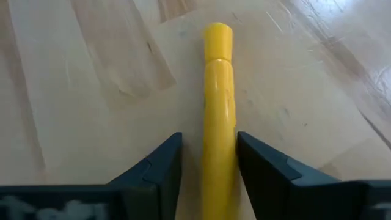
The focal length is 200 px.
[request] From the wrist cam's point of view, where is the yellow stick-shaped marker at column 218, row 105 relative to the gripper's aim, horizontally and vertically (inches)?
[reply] Move 0.1 inches to the right and 0.9 inches up.
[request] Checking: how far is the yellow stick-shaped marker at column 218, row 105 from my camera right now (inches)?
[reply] It's 3.9 inches away.
